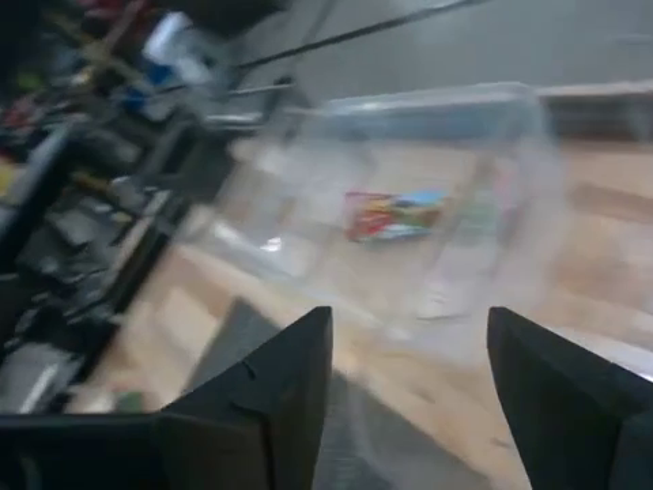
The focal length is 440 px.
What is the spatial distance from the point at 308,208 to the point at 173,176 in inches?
8.06

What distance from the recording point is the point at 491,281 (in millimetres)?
259

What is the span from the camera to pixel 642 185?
0.22 metres

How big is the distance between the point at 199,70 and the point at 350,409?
3830 millimetres

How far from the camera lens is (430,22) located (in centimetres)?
215.7

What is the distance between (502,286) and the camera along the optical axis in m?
0.25

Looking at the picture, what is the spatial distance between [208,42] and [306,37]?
0.95 metres

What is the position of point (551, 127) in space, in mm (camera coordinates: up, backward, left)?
(76, -271, -145)

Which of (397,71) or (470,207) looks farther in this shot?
(397,71)

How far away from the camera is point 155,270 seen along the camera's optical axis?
0.67 meters

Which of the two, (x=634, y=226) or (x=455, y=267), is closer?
(x=634, y=226)

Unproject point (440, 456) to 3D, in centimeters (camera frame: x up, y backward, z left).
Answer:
(-11.4, -23.2, -6.1)

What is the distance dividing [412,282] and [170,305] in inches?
14.66

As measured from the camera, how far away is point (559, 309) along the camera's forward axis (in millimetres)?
222

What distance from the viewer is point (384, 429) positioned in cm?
26.5

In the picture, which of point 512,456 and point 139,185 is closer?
point 512,456

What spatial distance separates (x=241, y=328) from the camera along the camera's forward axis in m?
0.43

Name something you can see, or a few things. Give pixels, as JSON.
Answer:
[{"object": "clear bin", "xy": [478, 233]}]
